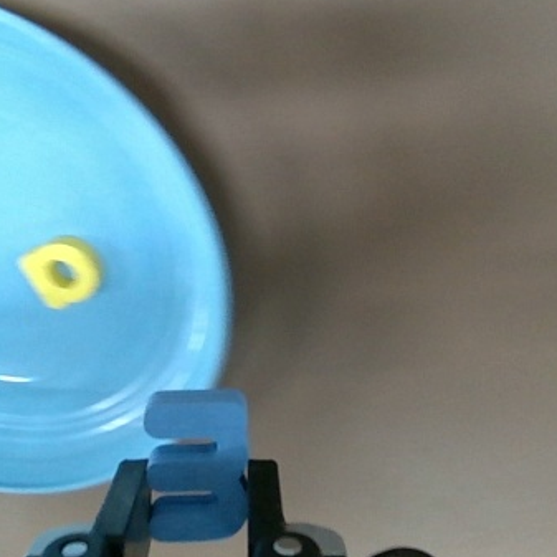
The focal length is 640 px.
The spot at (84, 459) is 22 mm above the work surface.
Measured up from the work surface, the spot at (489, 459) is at 0 mm.
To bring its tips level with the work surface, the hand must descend 87 mm.
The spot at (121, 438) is 21 mm above the work surface.
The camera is 204 mm above the work surface.
